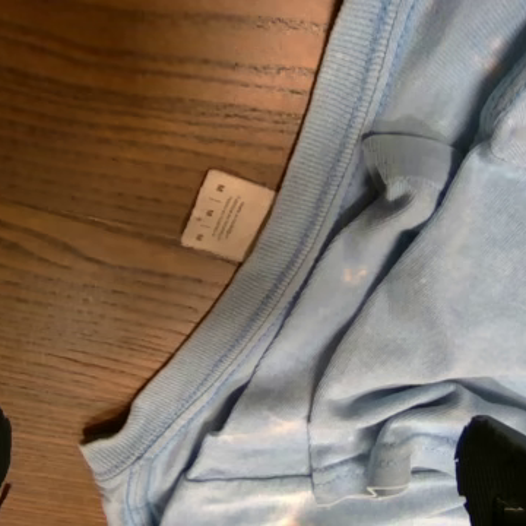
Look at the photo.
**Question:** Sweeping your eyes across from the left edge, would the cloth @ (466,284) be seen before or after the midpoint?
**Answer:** after

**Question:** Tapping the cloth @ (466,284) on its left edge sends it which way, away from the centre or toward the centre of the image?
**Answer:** away from the centre

